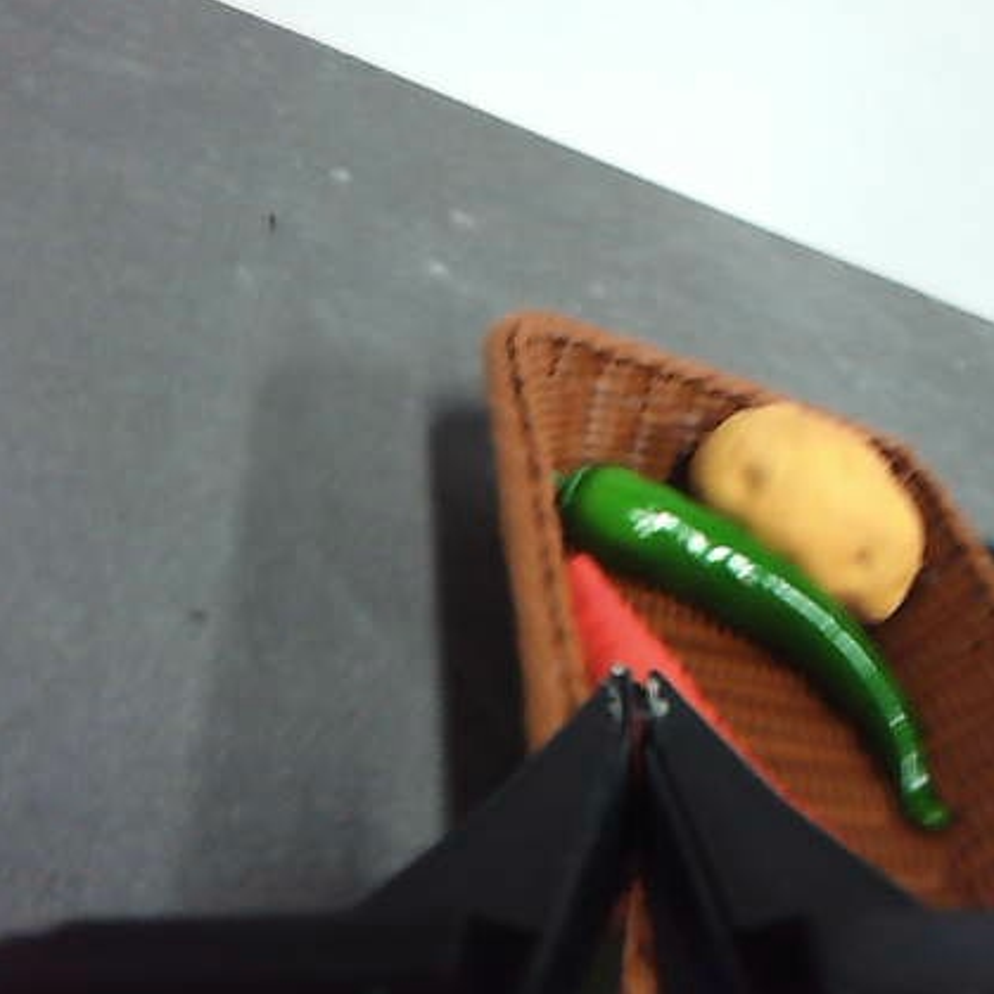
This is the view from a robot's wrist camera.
If this photo were printed mirror-reversed across a two-page spread, which page would the yellow potato be on, right or left?
=> left
If air were blown at the long green pepper seen at 653,534 from the outside inward toward the photo's middle, which way would the long green pepper seen at 653,534 be pushed, left or right?
=> left
